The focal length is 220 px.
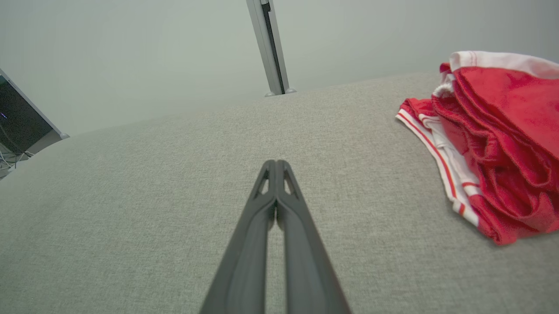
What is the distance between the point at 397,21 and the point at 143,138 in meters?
0.658

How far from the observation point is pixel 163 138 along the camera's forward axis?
0.367 m

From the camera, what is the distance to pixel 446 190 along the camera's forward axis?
18.1cm

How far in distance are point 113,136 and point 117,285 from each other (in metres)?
0.362

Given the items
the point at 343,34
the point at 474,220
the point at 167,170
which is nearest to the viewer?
the point at 474,220

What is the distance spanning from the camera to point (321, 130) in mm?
282

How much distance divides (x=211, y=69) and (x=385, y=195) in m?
0.656

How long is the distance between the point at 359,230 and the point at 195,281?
14.0 centimetres

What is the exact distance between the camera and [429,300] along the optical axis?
13.2cm

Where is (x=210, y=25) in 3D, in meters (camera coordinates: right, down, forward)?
(-0.190, -0.365, 0.595)

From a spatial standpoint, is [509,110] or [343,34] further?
[343,34]

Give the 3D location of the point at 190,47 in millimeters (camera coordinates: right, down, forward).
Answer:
(-265, -324, 640)

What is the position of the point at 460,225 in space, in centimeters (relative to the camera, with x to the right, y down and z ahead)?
(14.0, 5.5, 15.9)

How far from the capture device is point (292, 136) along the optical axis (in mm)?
286

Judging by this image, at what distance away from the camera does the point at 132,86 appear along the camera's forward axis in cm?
74.8

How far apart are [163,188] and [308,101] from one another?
10.10 inches

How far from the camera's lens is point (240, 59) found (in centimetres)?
65.0

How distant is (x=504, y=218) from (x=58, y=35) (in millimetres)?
1094

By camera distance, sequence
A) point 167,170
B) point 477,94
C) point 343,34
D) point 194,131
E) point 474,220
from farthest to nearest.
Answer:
point 343,34 → point 194,131 → point 167,170 → point 477,94 → point 474,220

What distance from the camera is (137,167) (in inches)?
12.31

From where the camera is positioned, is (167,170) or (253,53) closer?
(167,170)

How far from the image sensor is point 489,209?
15.0 centimetres

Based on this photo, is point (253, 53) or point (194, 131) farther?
point (253, 53)
